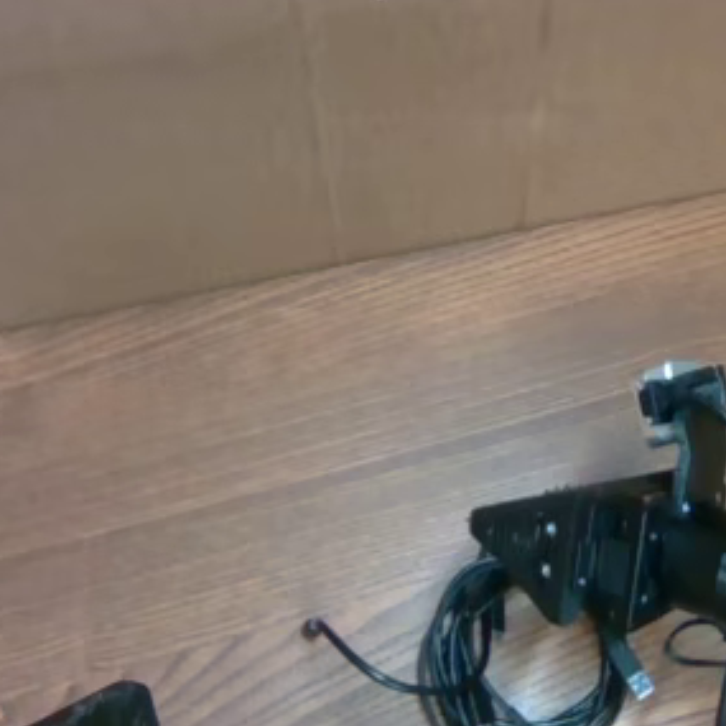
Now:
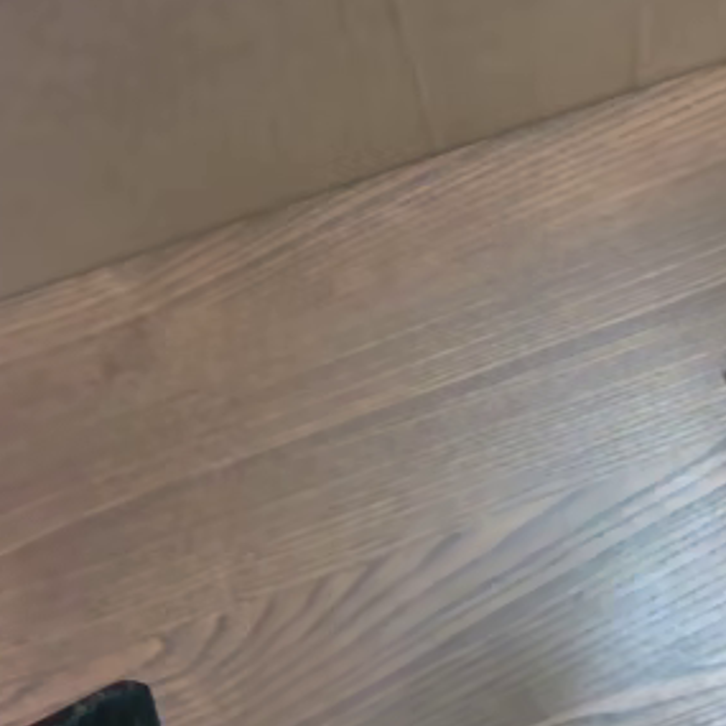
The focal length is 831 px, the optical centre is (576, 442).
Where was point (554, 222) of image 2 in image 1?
[440, 336]
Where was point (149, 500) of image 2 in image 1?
[10, 565]
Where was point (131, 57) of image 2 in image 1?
[64, 150]
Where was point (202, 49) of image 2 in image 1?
[133, 152]
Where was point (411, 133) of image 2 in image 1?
[316, 244]
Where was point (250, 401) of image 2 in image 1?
[130, 474]
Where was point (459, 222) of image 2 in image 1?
[353, 328]
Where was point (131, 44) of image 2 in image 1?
[66, 139]
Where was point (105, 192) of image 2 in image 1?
[12, 265]
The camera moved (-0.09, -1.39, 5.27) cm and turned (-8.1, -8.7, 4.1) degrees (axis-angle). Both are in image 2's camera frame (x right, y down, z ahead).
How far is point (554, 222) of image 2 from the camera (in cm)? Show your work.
Same point in image 1: (440, 336)
Lens distortion: small
Without the rotation = (440, 336) rotated by (8.1, 8.7, -4.1) degrees = (554, 222)
Parallax in x = 554 − 554 = 0 px, too small to triangulate
Estimated depth ≈ 55.8 cm
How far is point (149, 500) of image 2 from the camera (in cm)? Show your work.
Same point in image 1: (10, 565)
Lens distortion: too large to triangulate
Estimated depth ≈ 51.5 cm
